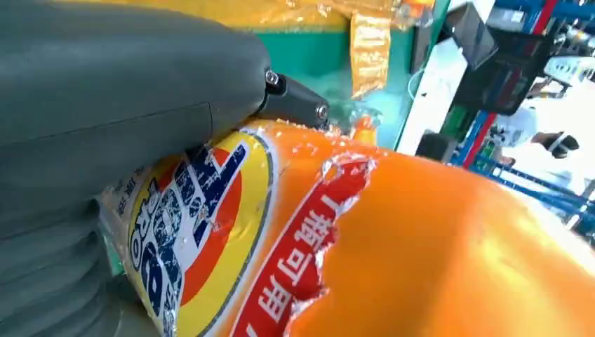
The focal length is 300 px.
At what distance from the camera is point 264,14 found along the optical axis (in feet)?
1.024

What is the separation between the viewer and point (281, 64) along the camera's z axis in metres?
0.365

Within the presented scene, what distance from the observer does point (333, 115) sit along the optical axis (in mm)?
503
